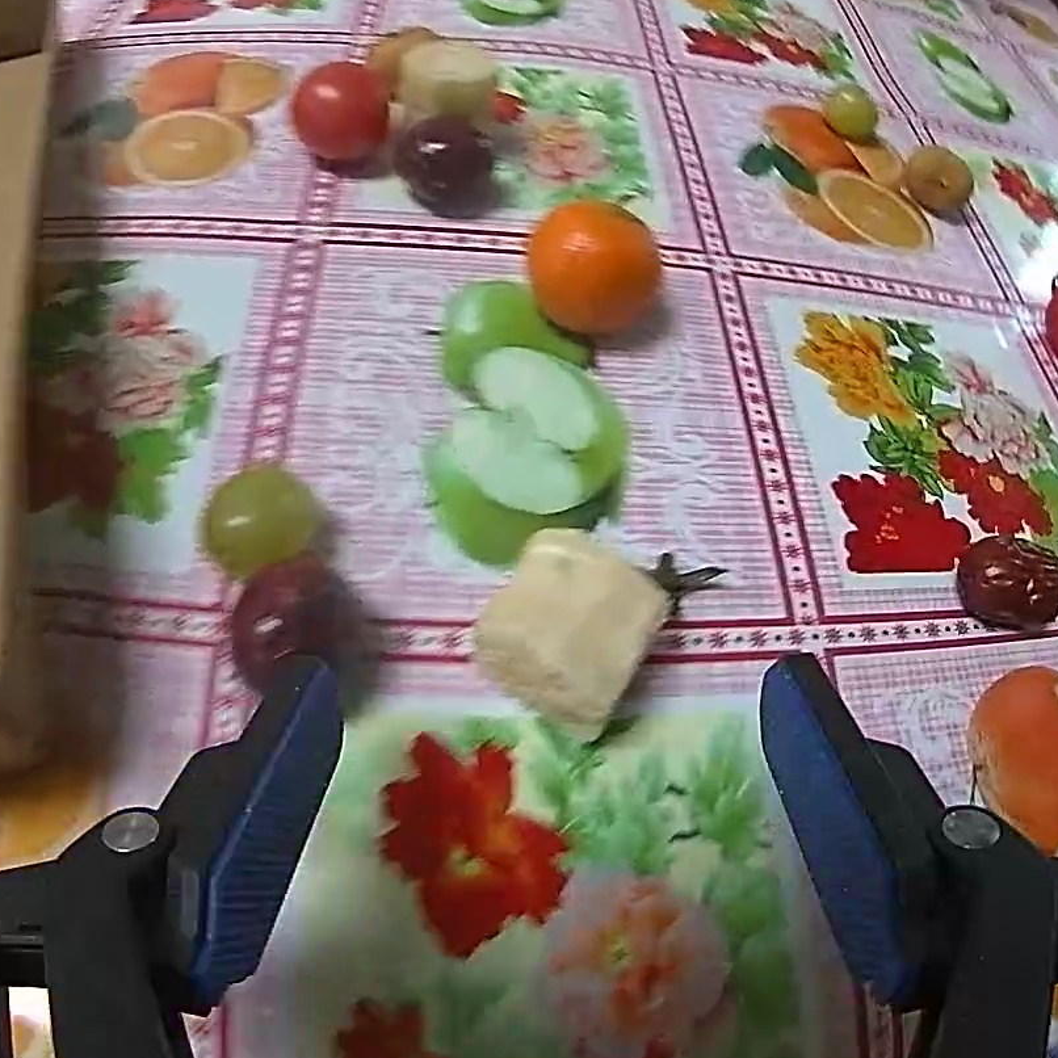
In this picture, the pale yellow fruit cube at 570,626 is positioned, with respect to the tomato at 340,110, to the right.
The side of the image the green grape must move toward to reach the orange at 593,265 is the right.
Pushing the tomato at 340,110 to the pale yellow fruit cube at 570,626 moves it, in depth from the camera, closer
